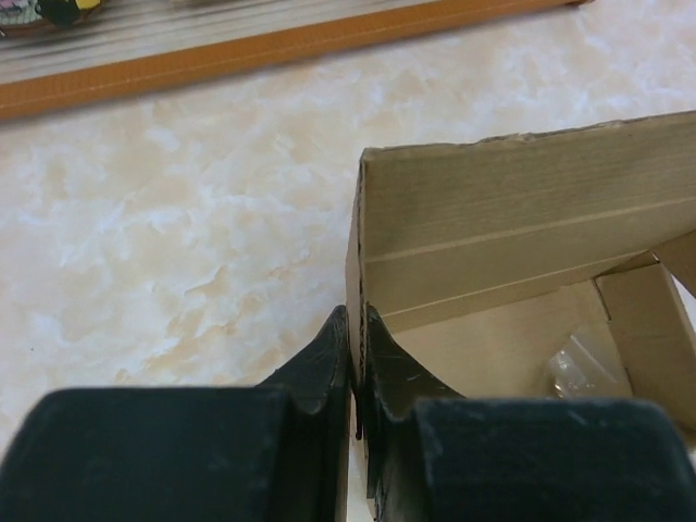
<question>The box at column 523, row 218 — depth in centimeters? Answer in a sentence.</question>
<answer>In this image, the depth of the box at column 523, row 218 is roughly 13.9 centimetres.</answer>
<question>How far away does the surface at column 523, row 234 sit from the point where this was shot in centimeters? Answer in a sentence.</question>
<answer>The distance from the camera to the surface at column 523, row 234 is 15.3 centimetres.</answer>
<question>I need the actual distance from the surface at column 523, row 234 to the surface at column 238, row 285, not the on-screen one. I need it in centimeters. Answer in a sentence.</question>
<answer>As the crow flies, the surface at column 523, row 234 to the surface at column 238, row 285 is 17.0 centimetres.</answer>
